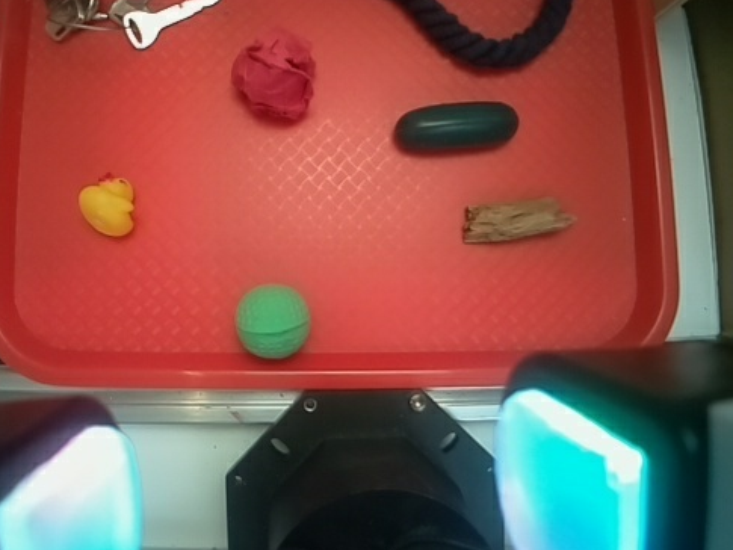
distance camera the silver keys seen at <115, 9>
In centimeters, please. Number only.

27.7

So how far away from us is point <544, 310> in this picture? In centimeters, please. Number only.

29.8

Estimate the camera's range to point <156, 283>. In centimeters, please. Number only.

27.8

distance from point <156, 283> to the silver keys seen at <115, 9>? In centimeters, please. Number only.

16.9

How much distance separates the camera from point <597, 101>? In centimeters, please. Number only.

30.6

Depth of point <472, 195> from the viewer? In centimeters, please. Number only.

29.6

How far apart are point <597, 101> and point <643, 280> in real space, point to point? In centimeters, please. Number only.

11.1

